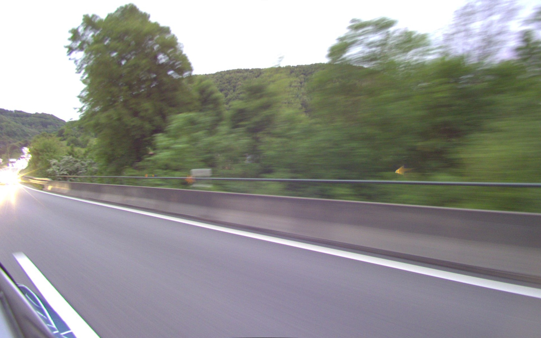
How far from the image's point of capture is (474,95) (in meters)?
26.8

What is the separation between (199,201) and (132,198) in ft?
15.5

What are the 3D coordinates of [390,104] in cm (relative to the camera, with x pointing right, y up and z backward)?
(752, 376, -1697)

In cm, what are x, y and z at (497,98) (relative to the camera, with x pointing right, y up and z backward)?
(1794, 527, -2184)

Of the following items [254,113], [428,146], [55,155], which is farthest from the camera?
[55,155]

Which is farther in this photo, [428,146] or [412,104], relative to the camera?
[428,146]

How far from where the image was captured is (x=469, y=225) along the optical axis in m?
4.09

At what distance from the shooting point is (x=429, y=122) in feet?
70.7

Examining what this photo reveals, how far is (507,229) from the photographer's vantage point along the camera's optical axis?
150 inches

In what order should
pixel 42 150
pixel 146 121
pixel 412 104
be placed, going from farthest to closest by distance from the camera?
1. pixel 42 150
2. pixel 146 121
3. pixel 412 104

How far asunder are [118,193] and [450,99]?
2227 cm

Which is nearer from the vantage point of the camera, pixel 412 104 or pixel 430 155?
pixel 412 104

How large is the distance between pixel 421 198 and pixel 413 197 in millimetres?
484

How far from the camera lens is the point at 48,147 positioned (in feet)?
152

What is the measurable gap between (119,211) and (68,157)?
124ft

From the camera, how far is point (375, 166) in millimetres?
17275

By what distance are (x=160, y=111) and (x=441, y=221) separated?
26886mm

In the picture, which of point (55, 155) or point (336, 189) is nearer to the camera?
point (336, 189)

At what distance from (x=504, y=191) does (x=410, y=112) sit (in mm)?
5949

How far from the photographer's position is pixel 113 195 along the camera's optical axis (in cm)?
1321

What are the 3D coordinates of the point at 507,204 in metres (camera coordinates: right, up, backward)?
(10.89, -1.58, -12.69)

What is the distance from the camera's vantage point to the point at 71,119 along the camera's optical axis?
29.4 m

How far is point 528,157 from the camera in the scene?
12.7 metres
